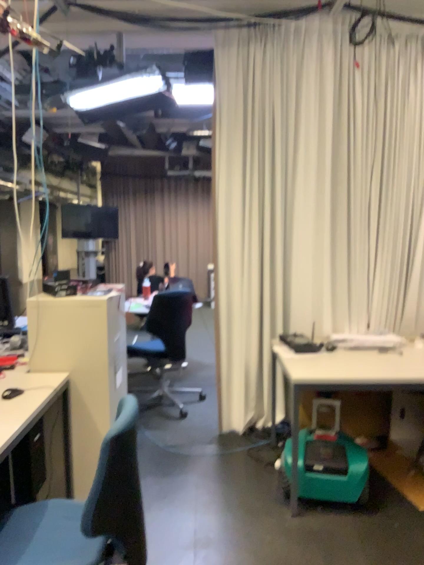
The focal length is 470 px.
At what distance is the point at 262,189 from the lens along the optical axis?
127 inches

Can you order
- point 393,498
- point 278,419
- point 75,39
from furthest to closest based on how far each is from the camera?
point 278,419 → point 75,39 → point 393,498

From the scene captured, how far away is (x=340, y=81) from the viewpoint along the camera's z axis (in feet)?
10.3

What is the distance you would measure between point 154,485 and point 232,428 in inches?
32.4

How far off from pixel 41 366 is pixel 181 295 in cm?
149

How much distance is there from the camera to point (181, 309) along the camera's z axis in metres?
3.81

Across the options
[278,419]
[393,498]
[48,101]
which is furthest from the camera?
[278,419]

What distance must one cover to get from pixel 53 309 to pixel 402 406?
2334 millimetres

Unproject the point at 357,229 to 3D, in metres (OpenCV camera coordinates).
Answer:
(0.99, -0.35, 3.24)

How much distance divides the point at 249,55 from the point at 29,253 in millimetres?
1909

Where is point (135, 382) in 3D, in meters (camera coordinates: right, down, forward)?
(-0.73, 0.95, 4.46)

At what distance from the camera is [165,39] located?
3271mm

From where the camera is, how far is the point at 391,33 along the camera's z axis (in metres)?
3.07

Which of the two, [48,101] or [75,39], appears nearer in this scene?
[48,101]

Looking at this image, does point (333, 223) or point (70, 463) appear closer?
point (70, 463)

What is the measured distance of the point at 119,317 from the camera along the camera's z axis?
2.86 metres

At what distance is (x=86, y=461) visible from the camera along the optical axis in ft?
8.62

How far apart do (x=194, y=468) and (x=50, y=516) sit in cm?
132

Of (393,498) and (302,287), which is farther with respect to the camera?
(302,287)

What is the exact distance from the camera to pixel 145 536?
226 cm

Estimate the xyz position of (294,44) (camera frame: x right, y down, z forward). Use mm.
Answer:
(530, -1554, 3111)

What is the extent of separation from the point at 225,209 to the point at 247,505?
1819 millimetres

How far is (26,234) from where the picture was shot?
247 centimetres
